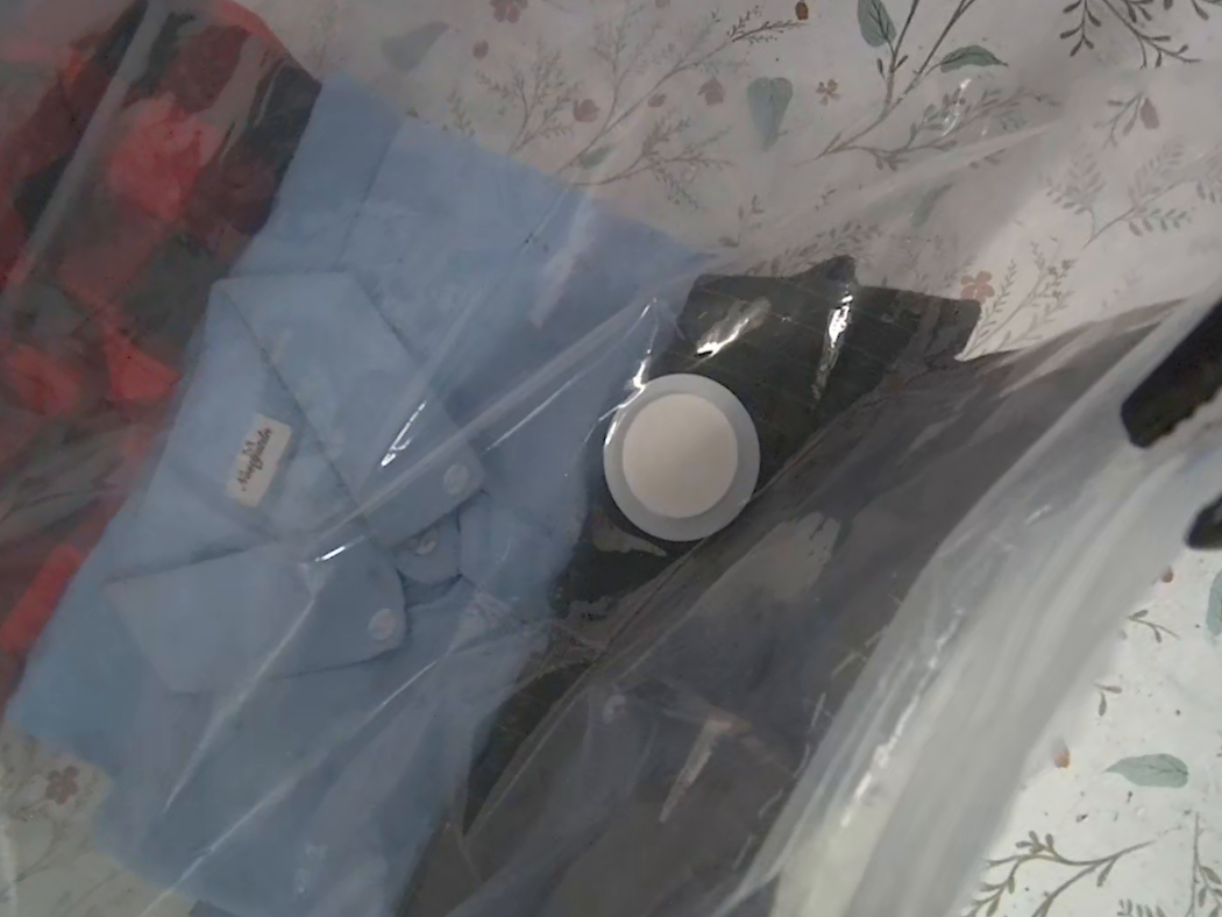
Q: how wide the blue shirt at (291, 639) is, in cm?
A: 16.8 cm
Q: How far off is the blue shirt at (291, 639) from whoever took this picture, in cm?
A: 31.0 cm
